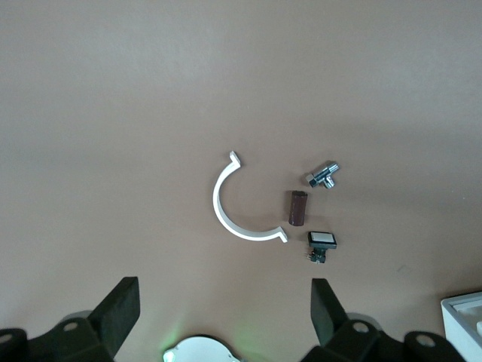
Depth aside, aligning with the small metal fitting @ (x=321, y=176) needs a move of 149 mm right and 44 mm up.
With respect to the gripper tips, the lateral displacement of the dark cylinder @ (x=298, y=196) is 109 mm right.
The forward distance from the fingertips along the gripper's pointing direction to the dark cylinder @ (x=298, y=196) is 367 mm.
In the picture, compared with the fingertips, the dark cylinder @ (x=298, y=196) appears higher.
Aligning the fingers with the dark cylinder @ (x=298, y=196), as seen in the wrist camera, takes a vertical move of 8 mm up.
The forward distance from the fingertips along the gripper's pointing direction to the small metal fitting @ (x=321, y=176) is 360 mm.
